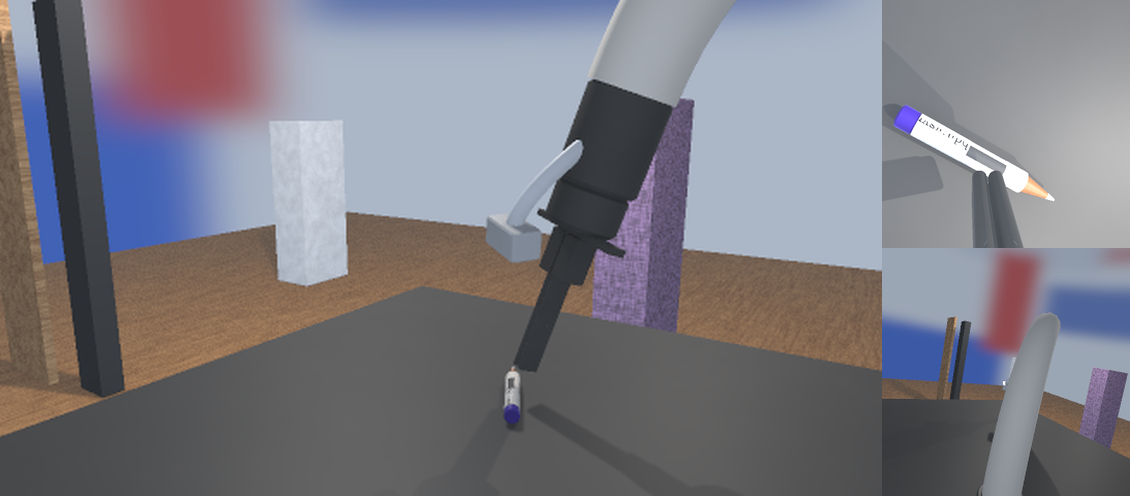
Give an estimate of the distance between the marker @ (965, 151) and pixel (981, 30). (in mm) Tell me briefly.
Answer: About 70 millimetres apart.
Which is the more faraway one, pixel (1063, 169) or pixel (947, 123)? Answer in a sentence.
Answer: The farther one is pixel (1063, 169).
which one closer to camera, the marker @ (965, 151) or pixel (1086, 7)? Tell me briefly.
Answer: The marker @ (965, 151), I think.
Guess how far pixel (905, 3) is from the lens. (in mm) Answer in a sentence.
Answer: Its depth is about 125 millimetres.
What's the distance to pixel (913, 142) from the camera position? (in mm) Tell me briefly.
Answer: Roughly 125 millimetres from the viewpoint.
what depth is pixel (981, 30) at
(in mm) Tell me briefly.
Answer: Roughly 138 millimetres from the viewpoint.
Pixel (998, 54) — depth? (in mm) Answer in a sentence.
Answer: I'd say 141 millimetres.
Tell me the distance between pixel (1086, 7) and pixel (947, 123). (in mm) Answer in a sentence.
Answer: My estimate is 111 millimetres.
